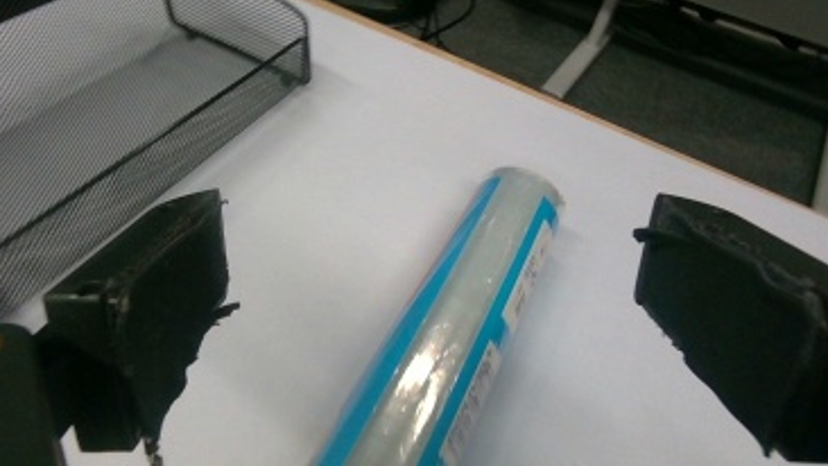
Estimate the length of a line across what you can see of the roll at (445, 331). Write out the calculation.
Real size ≈ 5.1 cm
Edges: (408, 310), (498, 361)
Apparent size = sqrt((498 - 408)^2 + (361 - 310)^2) = 103 px
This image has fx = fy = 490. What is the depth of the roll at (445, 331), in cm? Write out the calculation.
Distance = focal length * real size / apparent size = 490 * 5.1 / 103 = 24.3 cm
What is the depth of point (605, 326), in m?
0.313
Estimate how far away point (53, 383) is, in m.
0.062
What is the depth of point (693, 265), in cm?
7.7
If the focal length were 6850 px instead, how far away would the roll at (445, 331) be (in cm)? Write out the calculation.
Distance = focal length * real size / apparent size = 6850 * 5.1 / 103 = 339.2 cm
